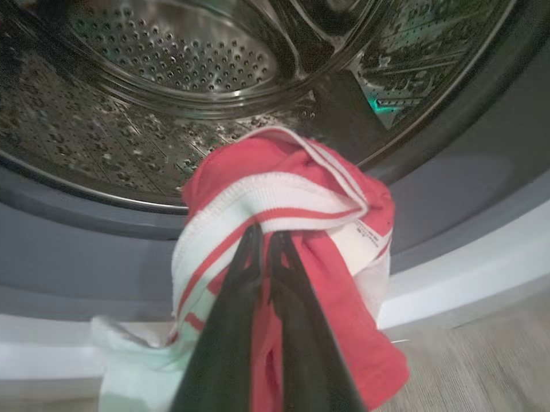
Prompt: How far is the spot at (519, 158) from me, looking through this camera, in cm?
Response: Estimated at 12.6 cm.

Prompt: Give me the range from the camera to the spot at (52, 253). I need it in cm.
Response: The spot at (52, 253) sits about 17.1 cm away.

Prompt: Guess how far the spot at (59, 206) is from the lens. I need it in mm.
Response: It's about 190 mm away.

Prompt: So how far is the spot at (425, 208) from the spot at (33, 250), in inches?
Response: My estimate is 9.3 in.

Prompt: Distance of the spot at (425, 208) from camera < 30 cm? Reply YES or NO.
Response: YES

